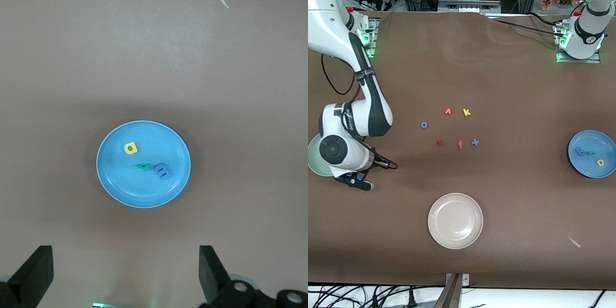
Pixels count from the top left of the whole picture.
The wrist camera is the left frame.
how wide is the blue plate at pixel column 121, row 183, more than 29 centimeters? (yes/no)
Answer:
No.
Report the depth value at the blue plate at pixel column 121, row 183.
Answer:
Estimated at 553 millimeters.
